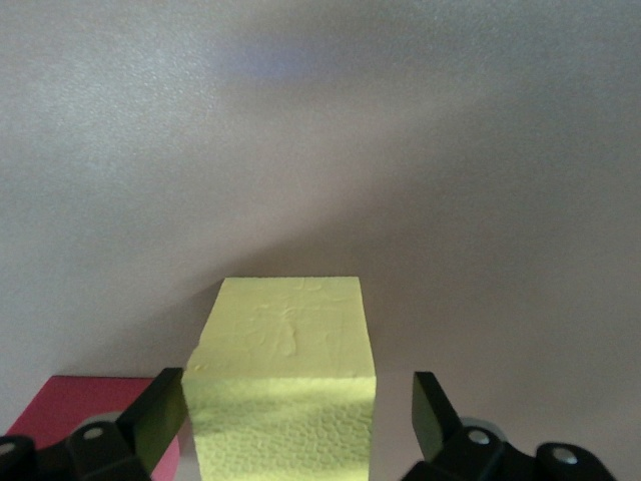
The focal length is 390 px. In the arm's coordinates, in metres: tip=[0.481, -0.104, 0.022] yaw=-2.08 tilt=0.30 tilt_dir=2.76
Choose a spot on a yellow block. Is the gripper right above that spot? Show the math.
Yellow block: pixel (278, 380)
Going straight down, the gripper lands at: (299, 391)
Error right in the picture ≈ -0.004 m
Error up in the picture ≈ 0.036 m
Picture right, in the arm's axes = (cos(yaw), sin(yaw)) = (cos(-2.08), sin(-2.08)) = (-0.487, -0.873)
Picture up, in the arm's axes = (-sin(yaw), cos(yaw)) = (0.873, -0.487)
Move = error right × picture right + error up × picture up = -0.004 × (-0.487, -0.873) + 0.036 × (0.873, -0.487) = (0.033, -0.014) m
Target = tip + move = (0.481, -0.104) + (0.033, -0.014) = (0.514, -0.118) m
Length of the move = √(0.033² + (-0.014)²) = 0.036 m
Lined up (within 0.02 m)? 0.036 ≥ 0.02, so no
